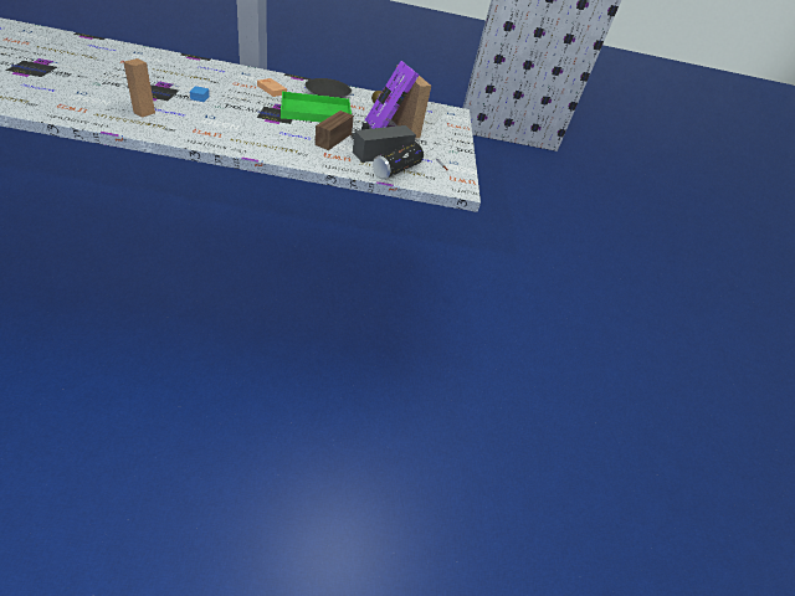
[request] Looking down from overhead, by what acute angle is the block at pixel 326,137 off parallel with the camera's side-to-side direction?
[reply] 65°
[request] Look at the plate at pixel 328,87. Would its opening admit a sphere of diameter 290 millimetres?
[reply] no
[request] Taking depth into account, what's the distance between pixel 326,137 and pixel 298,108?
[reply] 218 millimetres
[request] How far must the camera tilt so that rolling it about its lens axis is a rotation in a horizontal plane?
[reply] 47°
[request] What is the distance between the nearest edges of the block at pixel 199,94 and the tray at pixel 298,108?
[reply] 183 millimetres
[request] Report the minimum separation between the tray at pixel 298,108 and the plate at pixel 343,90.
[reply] 18 millimetres
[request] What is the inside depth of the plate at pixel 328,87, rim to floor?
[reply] 10 millimetres
